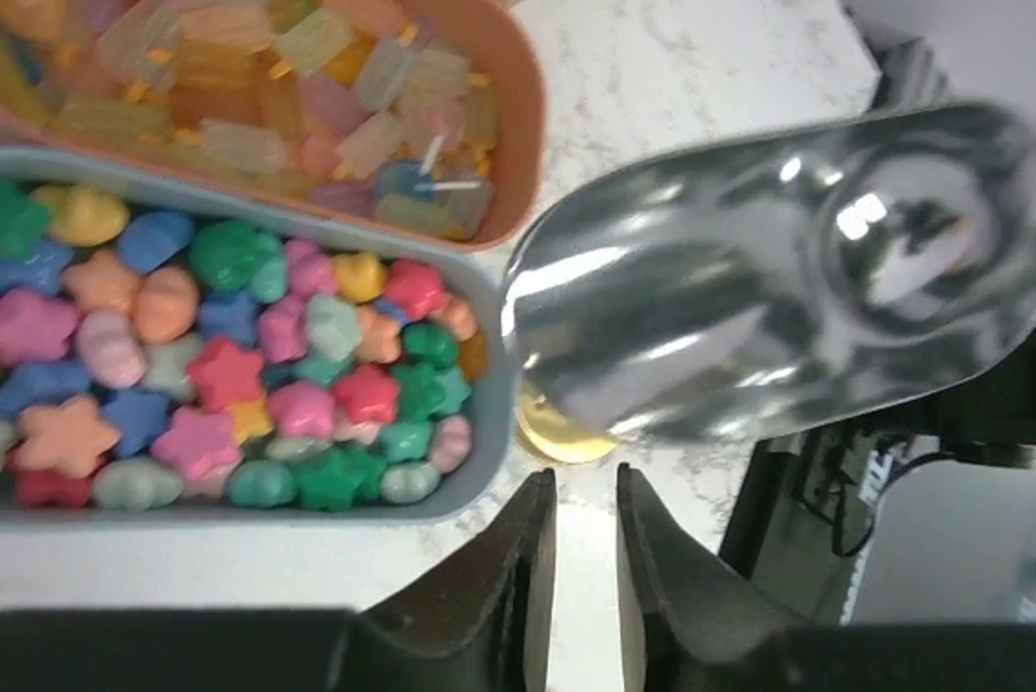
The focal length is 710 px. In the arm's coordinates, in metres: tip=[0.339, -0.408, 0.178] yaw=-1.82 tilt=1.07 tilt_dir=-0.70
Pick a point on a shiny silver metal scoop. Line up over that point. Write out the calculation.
Shiny silver metal scoop: pixel (788, 282)
Where the gripper would land: (350, 456)
Gap right in the image: about 0.014 m
Gap up in the image: about 0.038 m
Image right, in the arm's axes = (cos(yaw), sin(yaw)) = (cos(-1.82), sin(-1.82)) = (-0.247, -0.969)
Image up, in the arm's axes = (-sin(yaw), cos(yaw)) = (0.969, -0.247)
Move = gap right * image right + gap up * image up = 0.014 * (-0.247, -0.969) + 0.038 * (0.969, -0.247) = (0.033, -0.023) m
Goal = tip + move = (0.339, -0.408) + (0.033, -0.023) = (0.372, -0.431) m
Length of the move = sqrt(0.033^2 + (-0.023)^2) = 0.040 m
Lined up before the move (within 0.02 m)? 0.040 >= 0.02, so no
